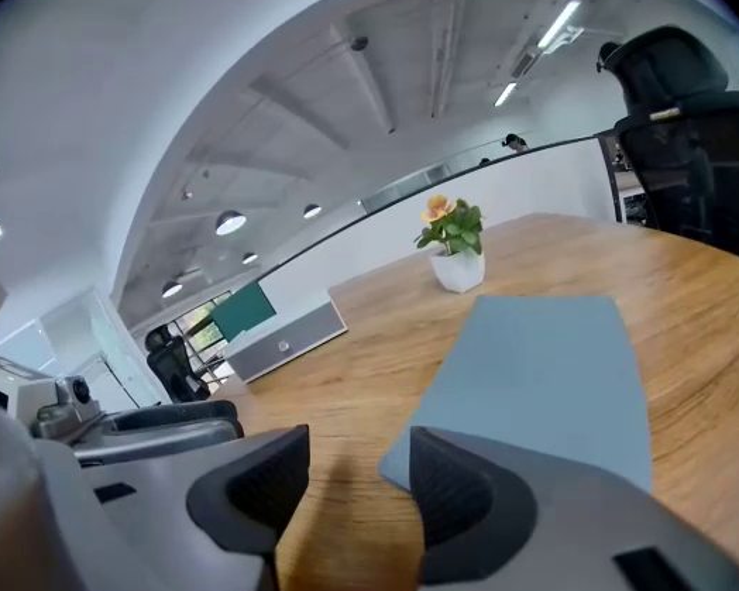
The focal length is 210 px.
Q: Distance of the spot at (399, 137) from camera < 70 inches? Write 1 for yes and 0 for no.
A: 0
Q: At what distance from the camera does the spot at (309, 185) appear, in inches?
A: About 211.9 inches.
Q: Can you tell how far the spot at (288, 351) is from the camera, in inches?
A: About 15.1 inches.
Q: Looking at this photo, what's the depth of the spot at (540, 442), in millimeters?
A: About 86 millimeters.
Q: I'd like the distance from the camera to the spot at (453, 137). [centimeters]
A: About 439.5 centimeters.
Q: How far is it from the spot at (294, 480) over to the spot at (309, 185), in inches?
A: About 249.2 inches.
